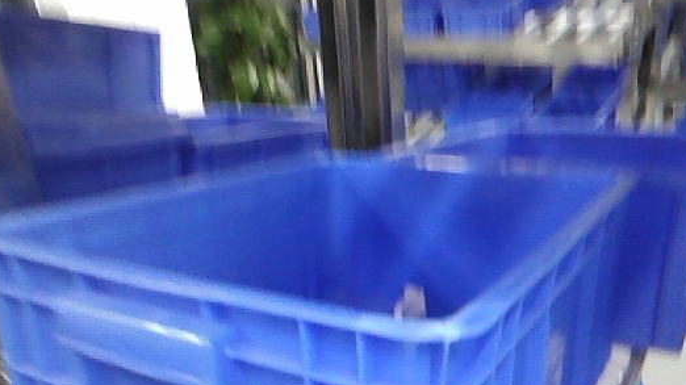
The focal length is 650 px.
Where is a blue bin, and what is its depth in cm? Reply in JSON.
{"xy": [168, 314], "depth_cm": 30.3}
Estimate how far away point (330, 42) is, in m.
0.88
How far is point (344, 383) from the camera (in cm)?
25.8
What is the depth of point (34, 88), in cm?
91.9
